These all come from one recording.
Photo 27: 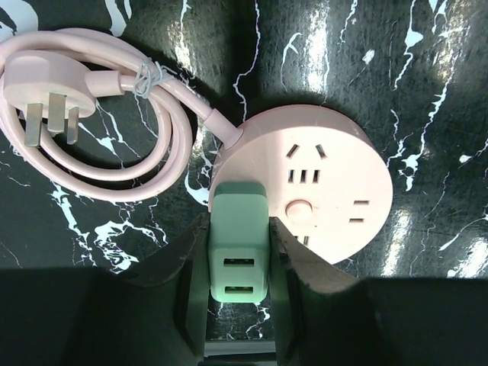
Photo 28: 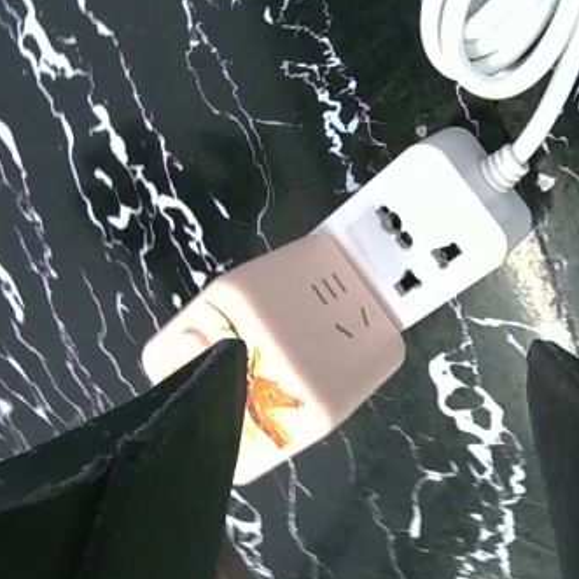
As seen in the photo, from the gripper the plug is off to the right.
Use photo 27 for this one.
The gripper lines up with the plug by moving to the left.
